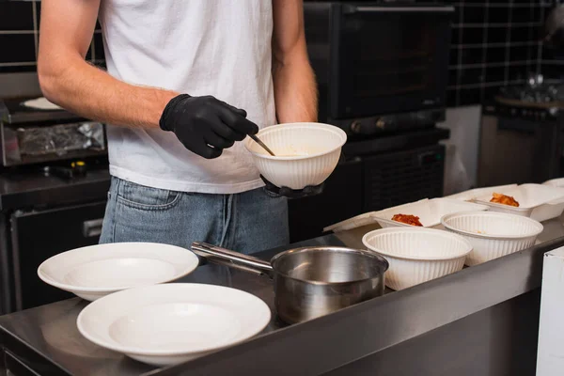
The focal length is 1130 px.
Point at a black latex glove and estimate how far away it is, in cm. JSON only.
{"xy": [206, 124], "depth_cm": 178.7}
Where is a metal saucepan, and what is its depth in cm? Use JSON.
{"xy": [310, 276], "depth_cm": 176.2}
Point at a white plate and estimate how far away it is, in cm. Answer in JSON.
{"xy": [172, 321], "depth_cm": 159.3}
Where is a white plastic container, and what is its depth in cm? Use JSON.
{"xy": [425, 211], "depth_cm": 217.3}
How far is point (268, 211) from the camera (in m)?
2.19
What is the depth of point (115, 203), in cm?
210.6
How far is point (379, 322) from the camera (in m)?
1.67
